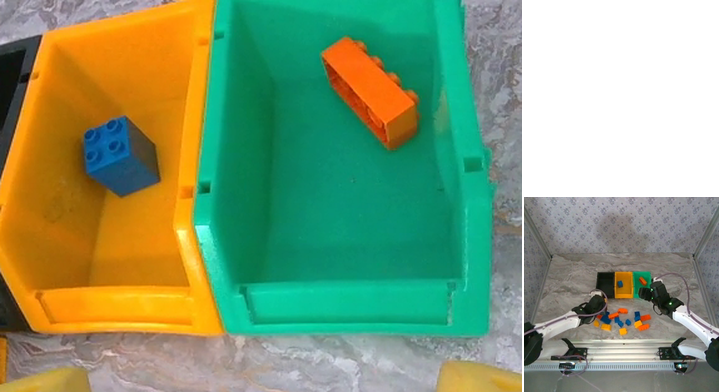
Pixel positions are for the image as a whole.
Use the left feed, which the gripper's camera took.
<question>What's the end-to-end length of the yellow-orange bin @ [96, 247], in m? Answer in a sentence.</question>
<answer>At full length, the yellow-orange bin @ [96, 247] measures close to 0.182 metres.</answer>
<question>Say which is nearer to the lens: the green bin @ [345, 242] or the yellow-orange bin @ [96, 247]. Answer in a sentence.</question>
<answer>Of the green bin @ [345, 242] and the yellow-orange bin @ [96, 247], the shallower in depth is the green bin.</answer>
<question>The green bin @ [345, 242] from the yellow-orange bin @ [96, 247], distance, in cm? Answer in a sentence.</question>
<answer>The Euclidean distance from the green bin @ [345, 242] to the yellow-orange bin @ [96, 247] measures 16.4 centimetres.</answer>
